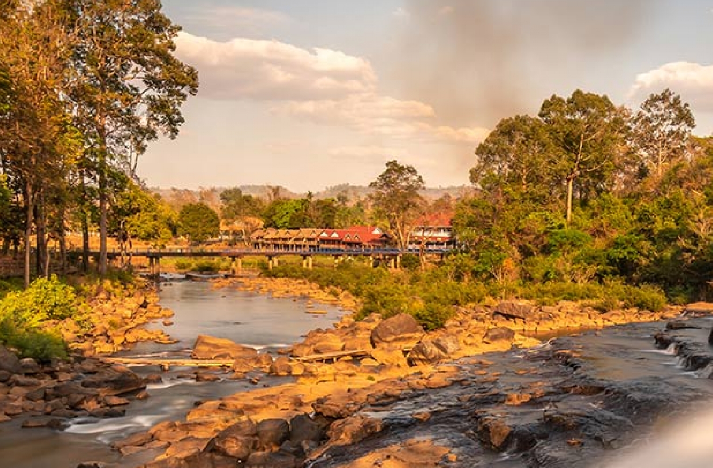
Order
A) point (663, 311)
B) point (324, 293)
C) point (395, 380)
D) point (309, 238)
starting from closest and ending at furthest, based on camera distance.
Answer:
1. point (395, 380)
2. point (663, 311)
3. point (324, 293)
4. point (309, 238)

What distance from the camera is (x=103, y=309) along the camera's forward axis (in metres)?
32.2

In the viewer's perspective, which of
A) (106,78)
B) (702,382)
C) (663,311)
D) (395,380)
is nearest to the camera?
(702,382)

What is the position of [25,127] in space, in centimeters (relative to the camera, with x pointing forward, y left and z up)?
(2829, 1411, 463)

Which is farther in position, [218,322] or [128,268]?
[128,268]

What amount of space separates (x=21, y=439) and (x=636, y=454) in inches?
495

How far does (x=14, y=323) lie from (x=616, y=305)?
2774 centimetres

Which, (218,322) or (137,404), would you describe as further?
(218,322)

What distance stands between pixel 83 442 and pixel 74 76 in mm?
26879

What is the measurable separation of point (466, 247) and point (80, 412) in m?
32.1

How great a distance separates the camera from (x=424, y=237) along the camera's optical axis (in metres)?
54.4

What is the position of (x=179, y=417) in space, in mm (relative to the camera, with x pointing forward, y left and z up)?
(15496, 4243, -4507)

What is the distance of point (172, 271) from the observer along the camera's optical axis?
7309cm

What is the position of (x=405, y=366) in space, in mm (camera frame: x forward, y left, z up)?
(20145, -1720, -4451)

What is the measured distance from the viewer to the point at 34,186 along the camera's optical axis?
98.6 ft

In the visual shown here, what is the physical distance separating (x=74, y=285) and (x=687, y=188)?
42.3 metres

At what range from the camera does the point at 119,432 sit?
14.5 metres

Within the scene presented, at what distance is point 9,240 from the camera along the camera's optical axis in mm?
43296

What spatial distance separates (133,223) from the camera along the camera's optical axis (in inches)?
2242

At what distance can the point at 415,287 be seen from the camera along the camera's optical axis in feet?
124

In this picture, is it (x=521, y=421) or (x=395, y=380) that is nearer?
(x=521, y=421)

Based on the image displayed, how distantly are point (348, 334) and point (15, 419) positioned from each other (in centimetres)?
1303

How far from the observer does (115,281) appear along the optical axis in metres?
40.9
